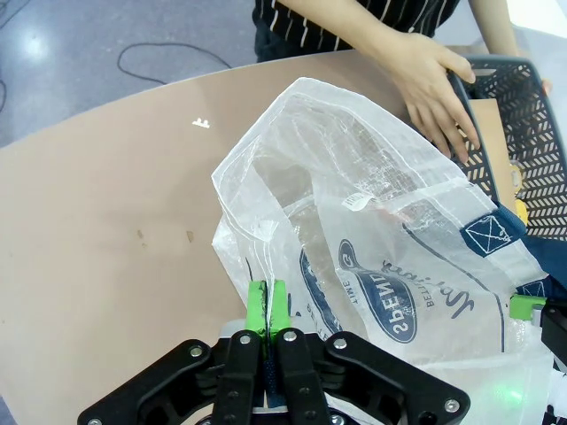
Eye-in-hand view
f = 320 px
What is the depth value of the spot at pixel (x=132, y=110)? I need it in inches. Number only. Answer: 14.0
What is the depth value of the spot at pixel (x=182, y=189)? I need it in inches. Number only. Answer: 14.3
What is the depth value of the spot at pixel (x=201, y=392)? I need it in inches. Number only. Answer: 3.9
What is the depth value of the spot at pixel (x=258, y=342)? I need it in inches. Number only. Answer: 4.1
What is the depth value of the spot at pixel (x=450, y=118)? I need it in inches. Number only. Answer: 13.0
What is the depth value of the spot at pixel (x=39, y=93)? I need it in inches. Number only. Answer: 43.3
